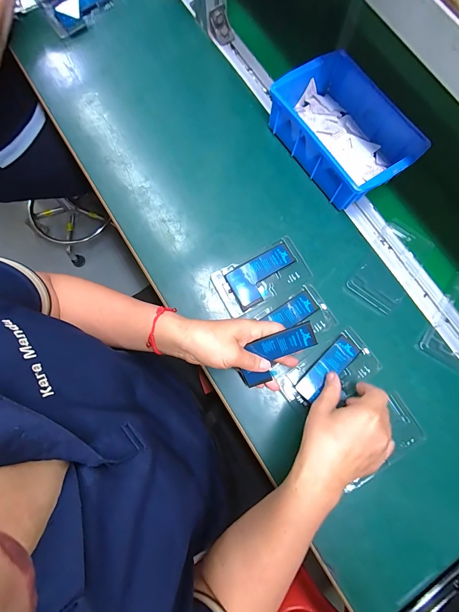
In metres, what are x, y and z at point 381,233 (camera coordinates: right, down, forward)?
(0.225, -0.107, 0.435)

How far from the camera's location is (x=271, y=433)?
14.97 inches

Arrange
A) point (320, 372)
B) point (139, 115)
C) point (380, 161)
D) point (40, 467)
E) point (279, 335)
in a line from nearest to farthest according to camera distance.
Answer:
point (40, 467), point (279, 335), point (320, 372), point (380, 161), point (139, 115)

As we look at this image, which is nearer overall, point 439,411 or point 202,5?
point 439,411

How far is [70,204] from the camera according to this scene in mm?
1091

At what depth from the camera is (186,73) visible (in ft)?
1.63

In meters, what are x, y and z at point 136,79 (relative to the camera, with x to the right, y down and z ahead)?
(-0.154, -0.376, 0.488)

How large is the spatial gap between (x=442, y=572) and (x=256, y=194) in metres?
0.54

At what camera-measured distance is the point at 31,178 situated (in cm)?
66.0

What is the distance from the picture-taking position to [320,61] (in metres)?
0.41

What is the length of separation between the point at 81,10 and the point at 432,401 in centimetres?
82.5

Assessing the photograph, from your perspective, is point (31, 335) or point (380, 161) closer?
point (31, 335)

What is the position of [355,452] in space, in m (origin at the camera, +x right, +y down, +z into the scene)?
(0.124, 0.145, 0.290)

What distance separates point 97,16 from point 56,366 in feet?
2.00

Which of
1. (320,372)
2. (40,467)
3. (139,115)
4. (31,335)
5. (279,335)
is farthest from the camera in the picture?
(139,115)

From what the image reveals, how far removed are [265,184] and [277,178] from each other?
0.80 inches

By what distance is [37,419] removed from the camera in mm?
183

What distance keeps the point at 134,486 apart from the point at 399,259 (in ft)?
1.41

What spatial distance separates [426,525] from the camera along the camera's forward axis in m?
0.37

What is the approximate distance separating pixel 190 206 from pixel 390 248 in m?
0.30

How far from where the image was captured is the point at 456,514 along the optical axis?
1.196ft

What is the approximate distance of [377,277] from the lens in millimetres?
407

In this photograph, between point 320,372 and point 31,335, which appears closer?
point 31,335
